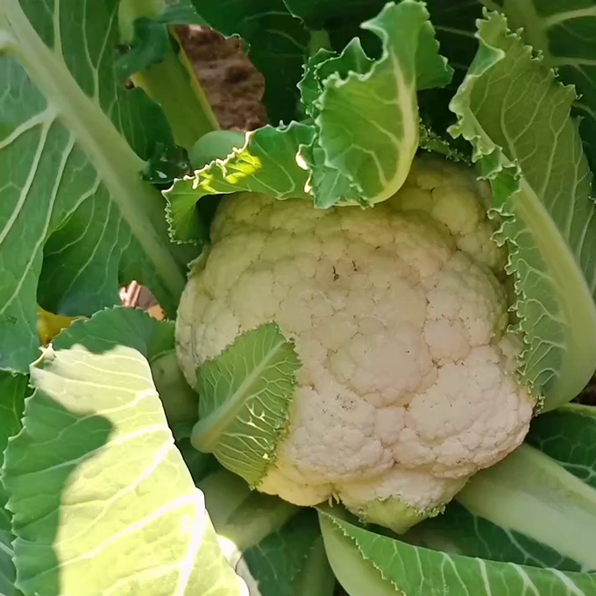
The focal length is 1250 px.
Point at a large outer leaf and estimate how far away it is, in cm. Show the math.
Pixel: (538, 206)
Opposite edges: (496, 13), (573, 395)
Size in the image = √((573 - 496)² + (395 - 13)²) = 390 px
Physical size ≈ 14.8 cm
Distance from the camera = focal length · physical size / size in the image = 1250 · 14.8 / 390 = 47.4 cm
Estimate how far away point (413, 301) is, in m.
0.501
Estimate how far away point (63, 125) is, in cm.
52.6
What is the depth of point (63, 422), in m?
0.455
